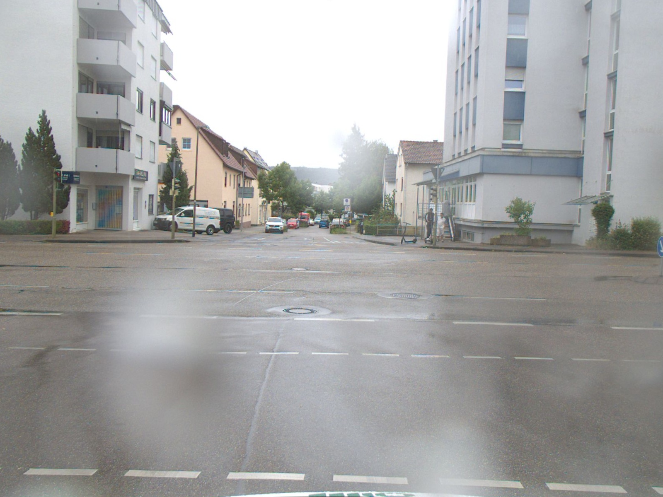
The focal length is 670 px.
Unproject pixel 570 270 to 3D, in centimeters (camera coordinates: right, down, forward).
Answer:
(802, 69, 2253)

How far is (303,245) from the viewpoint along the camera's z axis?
105 feet

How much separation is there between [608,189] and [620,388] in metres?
28.9

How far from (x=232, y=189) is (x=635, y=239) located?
4933 centimetres

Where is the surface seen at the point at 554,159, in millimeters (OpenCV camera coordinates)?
(12407, -4711, 37248)

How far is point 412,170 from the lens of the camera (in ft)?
244

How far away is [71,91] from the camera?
3475 cm

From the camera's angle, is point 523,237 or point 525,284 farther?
point 523,237

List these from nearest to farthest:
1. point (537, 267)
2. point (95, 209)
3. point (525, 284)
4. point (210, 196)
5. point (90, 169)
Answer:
1. point (525, 284)
2. point (537, 267)
3. point (90, 169)
4. point (95, 209)
5. point (210, 196)

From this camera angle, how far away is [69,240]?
3065 centimetres

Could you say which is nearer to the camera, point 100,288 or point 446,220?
point 100,288

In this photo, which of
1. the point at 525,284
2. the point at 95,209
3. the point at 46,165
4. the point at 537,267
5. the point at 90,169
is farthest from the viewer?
the point at 95,209

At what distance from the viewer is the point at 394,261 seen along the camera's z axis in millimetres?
24003

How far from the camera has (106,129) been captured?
1547 inches

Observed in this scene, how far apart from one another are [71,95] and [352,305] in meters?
26.3

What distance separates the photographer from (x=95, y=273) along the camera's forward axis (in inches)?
765

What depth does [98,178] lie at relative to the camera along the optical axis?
39438 mm

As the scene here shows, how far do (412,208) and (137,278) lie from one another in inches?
2314

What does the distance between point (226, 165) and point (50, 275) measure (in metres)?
49.1

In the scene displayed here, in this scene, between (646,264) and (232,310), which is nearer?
(232,310)

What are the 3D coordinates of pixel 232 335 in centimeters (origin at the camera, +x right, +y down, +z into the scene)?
(-159, 133, 1072)

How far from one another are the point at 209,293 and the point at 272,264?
22.8ft

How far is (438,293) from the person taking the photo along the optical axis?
1626 centimetres
